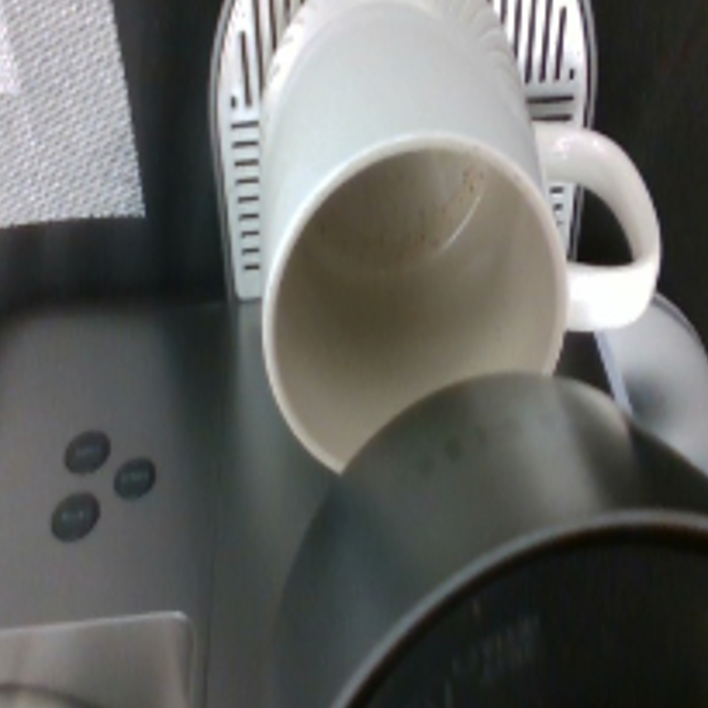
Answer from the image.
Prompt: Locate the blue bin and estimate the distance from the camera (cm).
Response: This photo doesn't show any blue bin.

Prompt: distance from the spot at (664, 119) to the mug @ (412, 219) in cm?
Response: About 11.4 centimeters, straight-line.

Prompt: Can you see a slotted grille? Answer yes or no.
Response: yes

